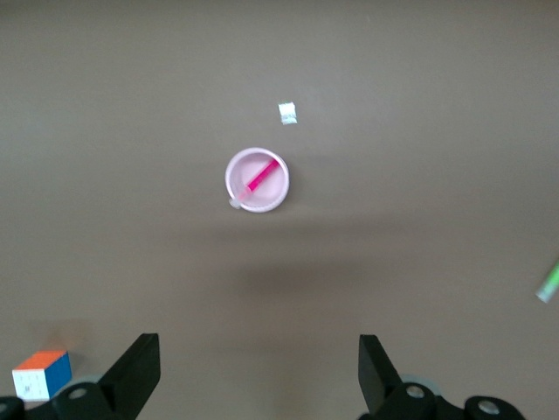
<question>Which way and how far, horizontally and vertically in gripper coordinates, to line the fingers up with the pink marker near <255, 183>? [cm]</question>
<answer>3.1 centimeters to the left and 7.7 centimeters up</answer>
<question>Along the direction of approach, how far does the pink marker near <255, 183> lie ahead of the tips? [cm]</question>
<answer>35.6 centimeters</answer>
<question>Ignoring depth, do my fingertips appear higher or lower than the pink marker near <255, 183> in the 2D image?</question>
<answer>lower</answer>
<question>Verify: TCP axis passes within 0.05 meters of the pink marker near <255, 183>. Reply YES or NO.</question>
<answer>NO</answer>
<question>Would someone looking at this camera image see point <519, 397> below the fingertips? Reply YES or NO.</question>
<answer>YES</answer>
